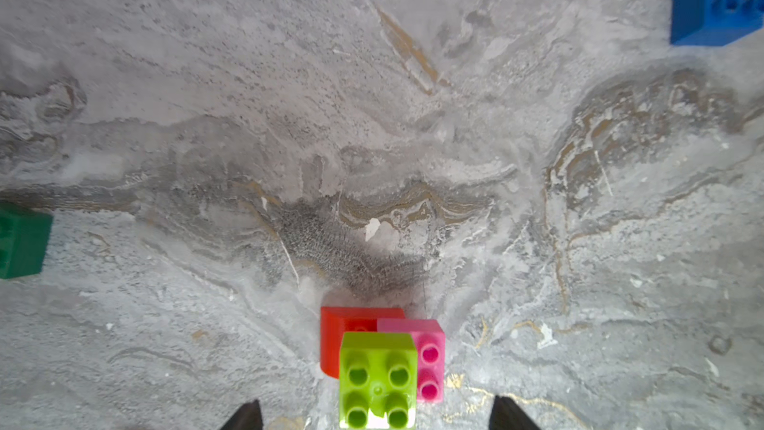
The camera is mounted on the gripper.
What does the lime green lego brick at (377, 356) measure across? 3.1 cm
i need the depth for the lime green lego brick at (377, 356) 13.2 cm
